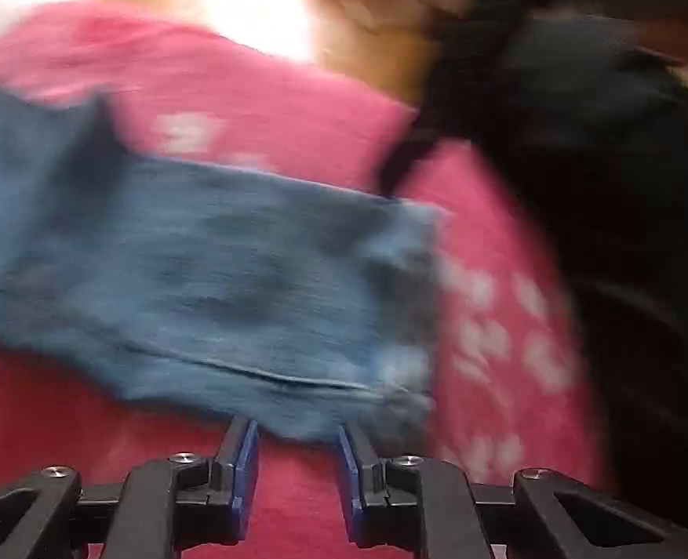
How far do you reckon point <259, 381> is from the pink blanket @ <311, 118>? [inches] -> I get 6in.
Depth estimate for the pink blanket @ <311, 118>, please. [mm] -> Roughly 327mm from the viewpoint.
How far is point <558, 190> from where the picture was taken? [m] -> That's 0.31m.
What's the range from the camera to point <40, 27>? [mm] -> It's roughly 340mm from the lens.
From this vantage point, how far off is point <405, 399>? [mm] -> Maybe 244mm.
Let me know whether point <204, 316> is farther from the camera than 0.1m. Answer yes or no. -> Yes
